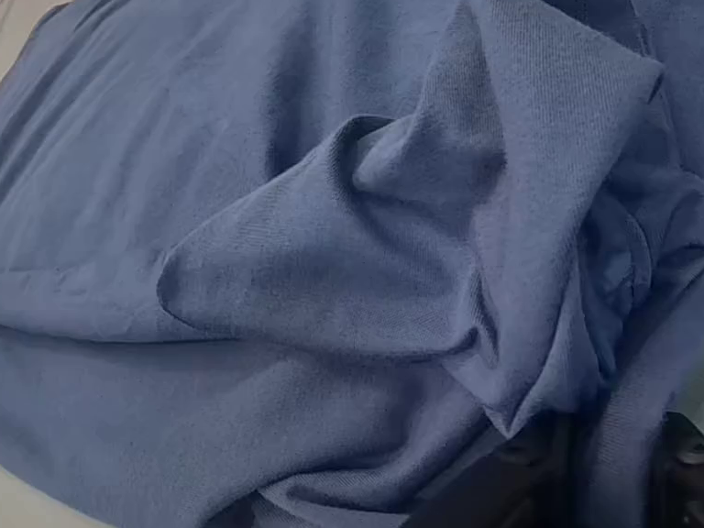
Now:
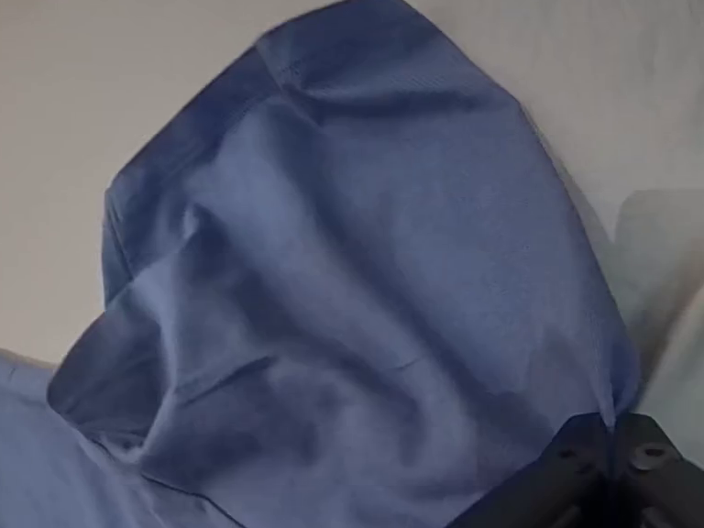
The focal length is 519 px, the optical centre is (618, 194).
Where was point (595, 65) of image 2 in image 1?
out of view
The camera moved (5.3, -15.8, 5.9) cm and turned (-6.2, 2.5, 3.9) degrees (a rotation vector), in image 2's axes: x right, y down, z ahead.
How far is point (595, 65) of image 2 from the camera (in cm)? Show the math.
Match in image 1: out of view, so can't triangulate
Estimated depth: about 16.7 cm
